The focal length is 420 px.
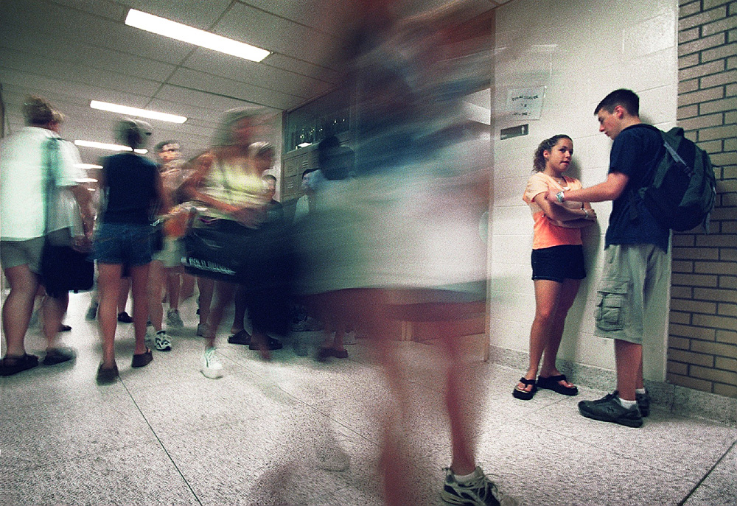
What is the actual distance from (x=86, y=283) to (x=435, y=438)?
2.56 metres

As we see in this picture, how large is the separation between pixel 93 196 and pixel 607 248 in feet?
10.8

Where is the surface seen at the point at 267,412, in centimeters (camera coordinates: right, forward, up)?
(-50, 205, -79)

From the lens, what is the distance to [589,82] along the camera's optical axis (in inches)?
105

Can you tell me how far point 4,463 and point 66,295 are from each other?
6.06 ft

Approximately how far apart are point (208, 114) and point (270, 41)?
2955 mm

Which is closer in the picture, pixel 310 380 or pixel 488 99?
pixel 310 380

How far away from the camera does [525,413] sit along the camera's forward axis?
2154mm

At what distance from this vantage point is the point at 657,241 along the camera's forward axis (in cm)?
201

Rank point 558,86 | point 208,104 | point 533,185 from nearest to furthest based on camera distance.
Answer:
1. point 533,185
2. point 558,86
3. point 208,104

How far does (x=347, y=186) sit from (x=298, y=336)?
2876 millimetres

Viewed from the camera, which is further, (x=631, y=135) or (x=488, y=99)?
(x=488, y=99)

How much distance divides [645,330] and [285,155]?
6.10m

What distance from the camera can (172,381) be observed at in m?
2.51

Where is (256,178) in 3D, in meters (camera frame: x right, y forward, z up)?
(-0.53, 1.96, 0.35)

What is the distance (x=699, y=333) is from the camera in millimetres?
2189

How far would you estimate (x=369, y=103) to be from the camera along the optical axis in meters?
1.03

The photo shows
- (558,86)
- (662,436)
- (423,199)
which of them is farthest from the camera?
(558,86)

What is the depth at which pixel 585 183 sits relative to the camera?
2.69m

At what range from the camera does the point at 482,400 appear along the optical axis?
2.34m

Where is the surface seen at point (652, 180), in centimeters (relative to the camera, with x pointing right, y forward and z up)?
(136, 199, 35)

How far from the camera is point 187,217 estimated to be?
2.15 metres

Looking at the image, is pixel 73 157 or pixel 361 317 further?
pixel 73 157
